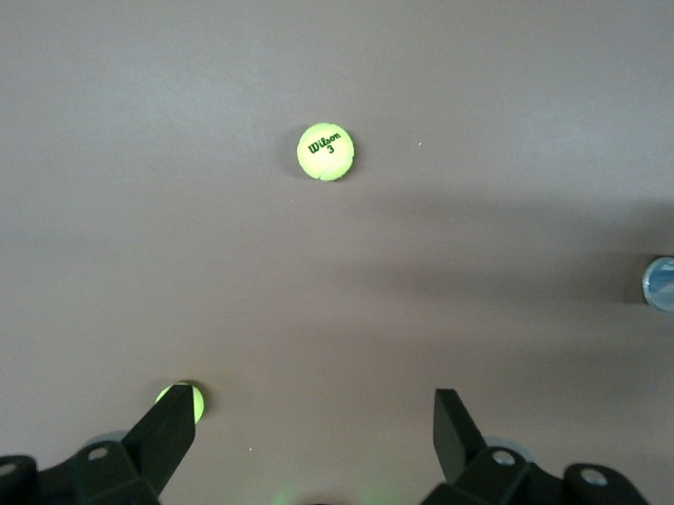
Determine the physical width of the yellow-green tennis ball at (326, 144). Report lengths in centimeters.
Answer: 6.7 centimeters
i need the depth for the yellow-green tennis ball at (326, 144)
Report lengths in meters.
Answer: 0.474 meters
